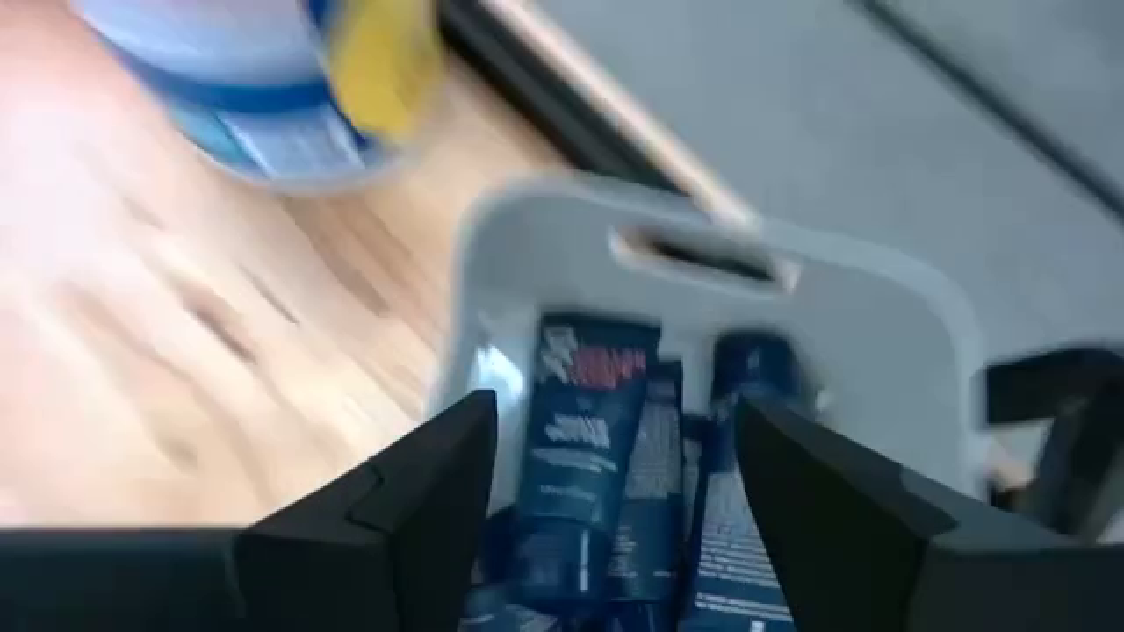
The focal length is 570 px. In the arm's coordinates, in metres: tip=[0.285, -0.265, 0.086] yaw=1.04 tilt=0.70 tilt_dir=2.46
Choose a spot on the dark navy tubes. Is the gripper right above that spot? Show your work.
Dark navy tubes: pixel (589, 446)
Going straight down, the gripper lands at: (575, 447)
Offset right in the image ≈ 0.004 m
Offset up in the image ≈ 0.001 m
Image right, in the arm's axes = (cos(yaw), sin(yaw)) = (cos(1.04), sin(1.04)) = (0.506, 0.862)
Image up, in the arm's axes = (-sin(yaw), cos(yaw)) = (-0.862, 0.506)
Move = offset right · image right + offset up · image up = 0.004 · (0.506, 0.862) + 0.001 · (-0.862, 0.506) = (0.001, 0.004) m
New position = tip + move = (0.285, -0.265) + (0.001, 0.004) = (0.286, -0.261) m
Length of the move = √(0.001² + 0.004²) = 0.004 m
Lined up (within 0.02 m)? 0.004 < 0.02, so yes
